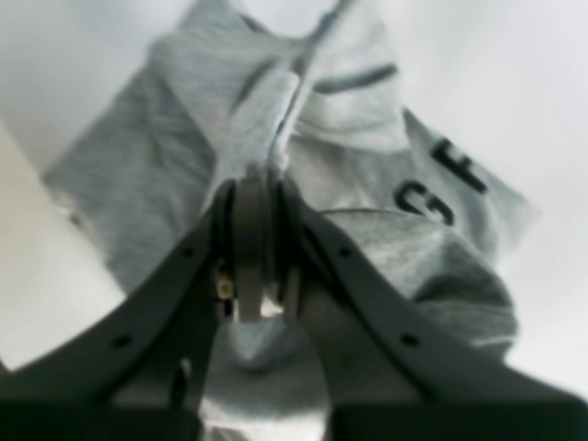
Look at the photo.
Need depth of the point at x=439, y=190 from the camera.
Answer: 20 centimeters
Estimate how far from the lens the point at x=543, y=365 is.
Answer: 21 centimeters
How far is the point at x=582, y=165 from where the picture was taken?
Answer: 22 centimeters
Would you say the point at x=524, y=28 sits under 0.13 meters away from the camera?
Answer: nope
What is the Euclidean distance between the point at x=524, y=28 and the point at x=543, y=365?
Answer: 21 centimeters
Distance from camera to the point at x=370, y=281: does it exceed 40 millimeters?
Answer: yep
